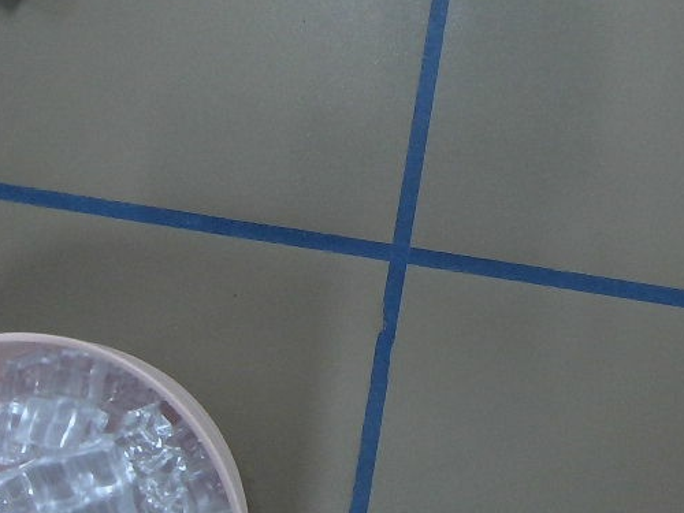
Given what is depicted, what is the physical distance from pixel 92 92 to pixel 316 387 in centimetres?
21.7

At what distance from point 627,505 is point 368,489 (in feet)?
0.471

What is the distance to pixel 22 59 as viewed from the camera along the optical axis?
0.378 m

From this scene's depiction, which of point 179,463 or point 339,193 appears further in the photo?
point 339,193

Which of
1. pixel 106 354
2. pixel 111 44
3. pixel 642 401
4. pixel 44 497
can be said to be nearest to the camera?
pixel 106 354

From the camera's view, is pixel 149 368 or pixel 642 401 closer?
pixel 149 368

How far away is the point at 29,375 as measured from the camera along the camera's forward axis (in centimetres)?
31.3

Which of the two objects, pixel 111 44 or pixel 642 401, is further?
pixel 111 44

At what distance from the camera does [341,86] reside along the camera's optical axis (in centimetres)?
36.5

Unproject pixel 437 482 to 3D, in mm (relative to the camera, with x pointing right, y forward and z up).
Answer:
(53, 359, -126)

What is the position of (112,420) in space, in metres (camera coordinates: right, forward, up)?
(-0.110, 0.312, -0.079)

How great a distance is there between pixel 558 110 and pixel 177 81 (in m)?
0.223

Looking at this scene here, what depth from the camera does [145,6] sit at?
374mm

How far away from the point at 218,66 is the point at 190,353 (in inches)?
6.61

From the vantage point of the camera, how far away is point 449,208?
14.17 inches

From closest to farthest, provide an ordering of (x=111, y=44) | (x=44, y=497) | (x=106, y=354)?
1. (x=106, y=354)
2. (x=44, y=497)
3. (x=111, y=44)

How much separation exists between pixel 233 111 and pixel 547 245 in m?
0.198

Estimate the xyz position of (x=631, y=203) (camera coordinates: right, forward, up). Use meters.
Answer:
(0.165, 0.353, 0.030)

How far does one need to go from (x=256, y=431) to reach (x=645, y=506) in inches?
8.67

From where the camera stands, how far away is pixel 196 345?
369 millimetres

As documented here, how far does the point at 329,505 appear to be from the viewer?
36.3 centimetres

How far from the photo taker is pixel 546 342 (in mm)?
355

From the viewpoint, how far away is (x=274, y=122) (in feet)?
1.205
